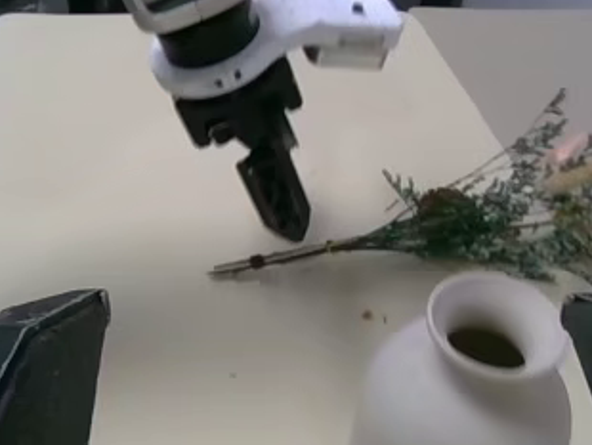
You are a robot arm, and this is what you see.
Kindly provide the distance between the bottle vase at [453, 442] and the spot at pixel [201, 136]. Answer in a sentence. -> It comes to 21.4 cm.
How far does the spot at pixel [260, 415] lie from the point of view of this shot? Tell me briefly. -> 38.4 cm from the camera.
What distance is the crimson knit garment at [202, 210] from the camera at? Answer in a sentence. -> No crimson knit garment in view, so I can't say.
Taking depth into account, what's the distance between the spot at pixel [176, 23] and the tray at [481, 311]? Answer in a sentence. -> I'd need a view that shows the tray, and this one doesn't.
